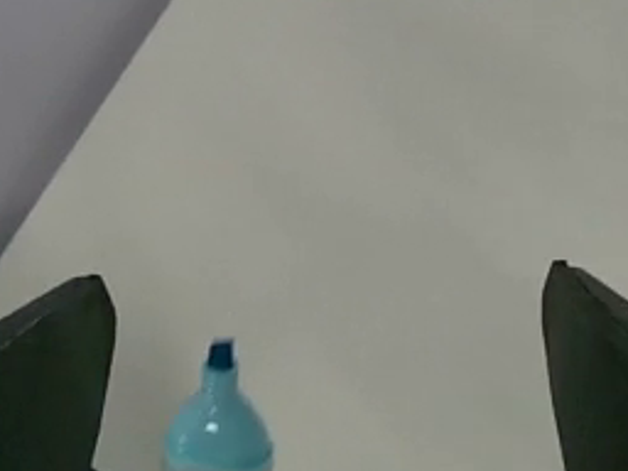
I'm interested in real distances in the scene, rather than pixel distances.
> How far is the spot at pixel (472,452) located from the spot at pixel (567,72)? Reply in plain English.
roughly 15.6 centimeters
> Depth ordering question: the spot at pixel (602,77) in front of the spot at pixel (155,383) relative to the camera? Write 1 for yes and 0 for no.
1
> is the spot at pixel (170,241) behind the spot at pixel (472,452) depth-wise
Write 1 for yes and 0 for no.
1
